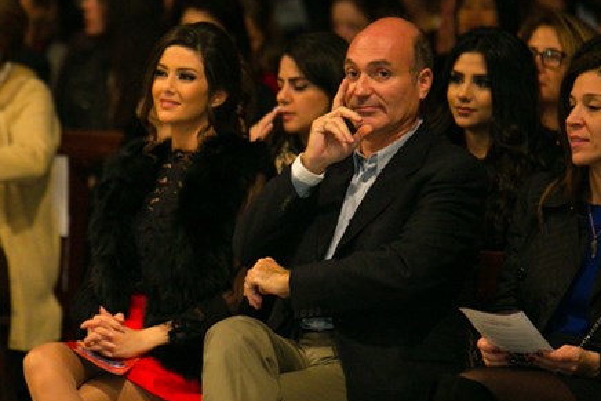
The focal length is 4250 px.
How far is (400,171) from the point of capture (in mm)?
10012

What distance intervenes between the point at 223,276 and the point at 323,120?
81 cm

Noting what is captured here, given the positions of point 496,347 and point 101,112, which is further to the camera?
point 101,112

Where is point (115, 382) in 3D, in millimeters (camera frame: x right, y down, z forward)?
(-455, 447, 10424)

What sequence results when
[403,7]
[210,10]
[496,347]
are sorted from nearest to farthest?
1. [496,347]
2. [210,10]
3. [403,7]

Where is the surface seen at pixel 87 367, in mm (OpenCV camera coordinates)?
(-529, 415, 10548)

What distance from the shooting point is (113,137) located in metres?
13.5

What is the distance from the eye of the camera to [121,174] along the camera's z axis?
10933 mm

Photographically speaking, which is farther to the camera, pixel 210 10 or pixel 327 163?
pixel 210 10

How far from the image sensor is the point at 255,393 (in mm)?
9585

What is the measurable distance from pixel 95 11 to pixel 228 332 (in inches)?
258

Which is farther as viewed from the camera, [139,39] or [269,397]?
[139,39]

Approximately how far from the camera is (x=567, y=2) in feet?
53.1

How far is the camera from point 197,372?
1046 cm

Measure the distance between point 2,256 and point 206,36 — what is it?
259cm

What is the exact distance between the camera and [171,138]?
1109cm

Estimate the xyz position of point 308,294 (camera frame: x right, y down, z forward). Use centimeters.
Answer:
(2, 22, 976)

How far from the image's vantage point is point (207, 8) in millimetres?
13944

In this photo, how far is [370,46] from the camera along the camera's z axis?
10.2 m

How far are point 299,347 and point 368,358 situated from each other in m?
0.44

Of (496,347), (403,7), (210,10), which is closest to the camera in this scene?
(496,347)

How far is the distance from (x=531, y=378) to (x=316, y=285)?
649 mm

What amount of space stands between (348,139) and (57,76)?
696 centimetres
